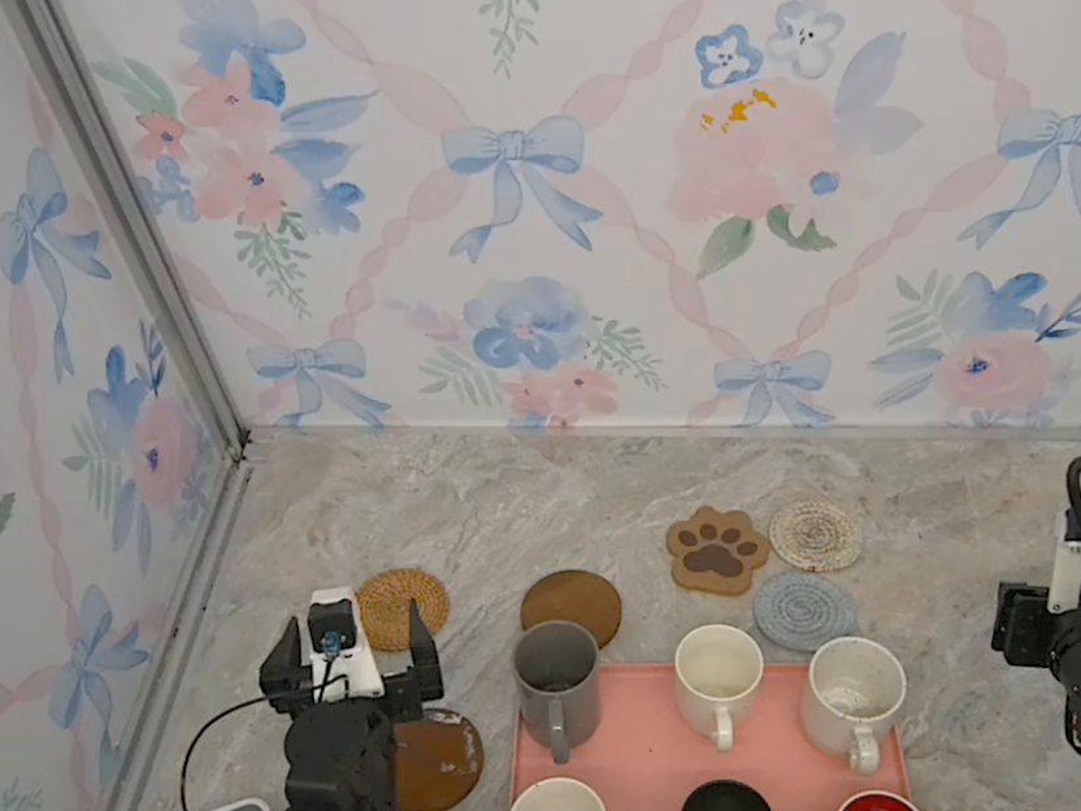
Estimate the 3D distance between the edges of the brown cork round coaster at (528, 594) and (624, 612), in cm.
10.8
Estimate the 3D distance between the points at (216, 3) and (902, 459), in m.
0.870
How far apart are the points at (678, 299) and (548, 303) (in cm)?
15.0
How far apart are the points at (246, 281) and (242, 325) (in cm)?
6.9
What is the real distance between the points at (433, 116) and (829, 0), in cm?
38.8
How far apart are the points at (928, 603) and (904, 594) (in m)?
0.027
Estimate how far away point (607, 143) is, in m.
0.974
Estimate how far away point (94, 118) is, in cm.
91.5
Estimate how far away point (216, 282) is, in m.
1.099
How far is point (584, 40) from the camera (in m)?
0.905
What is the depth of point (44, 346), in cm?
89.5
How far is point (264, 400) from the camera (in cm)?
122.8
